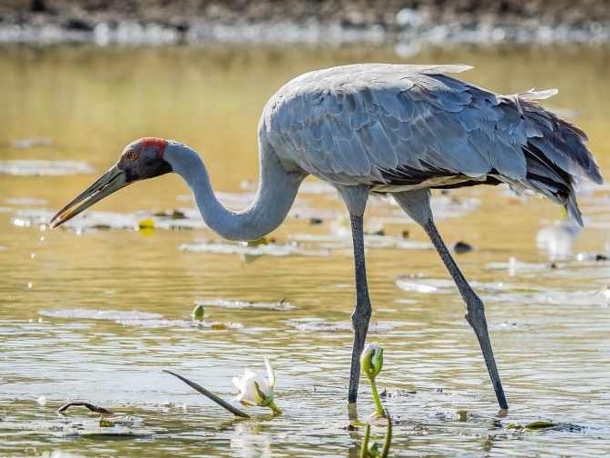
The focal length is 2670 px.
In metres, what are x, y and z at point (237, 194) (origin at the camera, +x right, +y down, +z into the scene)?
(-0.76, -0.39, 29.91)

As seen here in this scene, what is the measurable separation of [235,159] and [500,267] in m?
13.5

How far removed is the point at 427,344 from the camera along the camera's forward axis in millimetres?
18355

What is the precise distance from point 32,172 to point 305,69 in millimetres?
28823

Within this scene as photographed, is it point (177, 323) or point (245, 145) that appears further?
point (245, 145)

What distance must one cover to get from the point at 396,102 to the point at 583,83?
43.6 metres

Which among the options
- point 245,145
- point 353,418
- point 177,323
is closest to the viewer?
point 353,418

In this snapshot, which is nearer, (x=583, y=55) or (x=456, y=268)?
(x=456, y=268)

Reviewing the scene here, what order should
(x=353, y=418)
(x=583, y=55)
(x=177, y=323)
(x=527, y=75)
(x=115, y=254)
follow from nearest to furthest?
(x=353, y=418)
(x=177, y=323)
(x=115, y=254)
(x=527, y=75)
(x=583, y=55)

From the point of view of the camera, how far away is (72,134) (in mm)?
41615

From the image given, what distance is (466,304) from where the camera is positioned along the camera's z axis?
54.8 ft

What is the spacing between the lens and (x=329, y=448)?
46.4 ft

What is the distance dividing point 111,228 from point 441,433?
1167 cm

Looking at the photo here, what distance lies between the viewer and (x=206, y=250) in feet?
80.5

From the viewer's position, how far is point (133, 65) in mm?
67089

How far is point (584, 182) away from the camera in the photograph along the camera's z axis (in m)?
32.1

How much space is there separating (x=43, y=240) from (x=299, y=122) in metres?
8.73

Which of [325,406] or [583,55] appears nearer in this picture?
[325,406]

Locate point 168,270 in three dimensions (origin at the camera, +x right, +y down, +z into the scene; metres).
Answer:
(-1.17, 0.35, 22.79)

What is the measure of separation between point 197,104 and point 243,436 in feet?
118

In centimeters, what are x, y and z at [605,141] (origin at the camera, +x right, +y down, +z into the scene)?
(453, -132, 4022)

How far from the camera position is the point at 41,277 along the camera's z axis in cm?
2203

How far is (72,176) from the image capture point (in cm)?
3236
